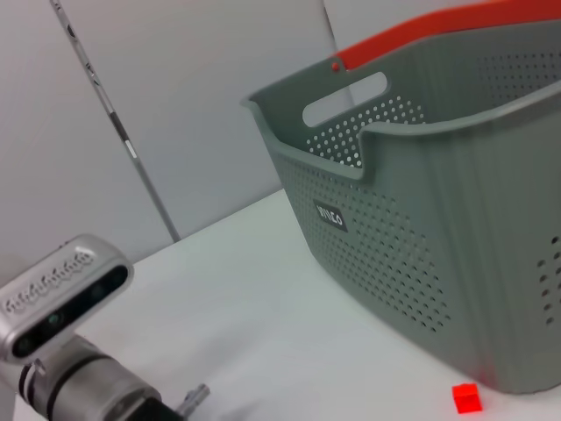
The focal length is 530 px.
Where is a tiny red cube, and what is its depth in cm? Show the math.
Pixel: (468, 398)
Endpoints: (454, 402), (479, 395)
Size in pixels = √((479 − 454)² + (402 − 395)²) = 26 px
Real size ≈ 1.6 cm
Depth = focal length × real size ÷ size in pixels = 530 × 1.6 ÷ 26 = 32.6 cm
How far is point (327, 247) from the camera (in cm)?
51.7
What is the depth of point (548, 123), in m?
0.262
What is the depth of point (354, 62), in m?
0.615
